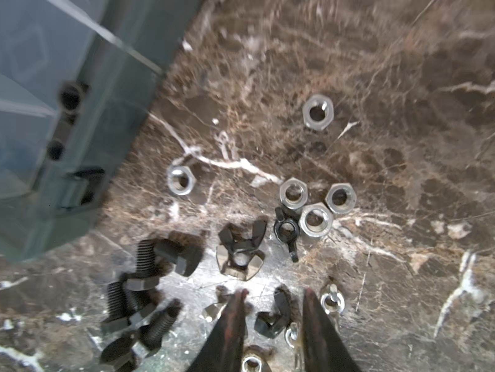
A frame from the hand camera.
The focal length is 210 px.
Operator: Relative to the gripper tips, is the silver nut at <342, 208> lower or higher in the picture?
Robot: Higher.
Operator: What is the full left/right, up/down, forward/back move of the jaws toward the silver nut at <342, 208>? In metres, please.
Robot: 0.050 metres to the right / 0.005 metres up / 0.067 metres forward.
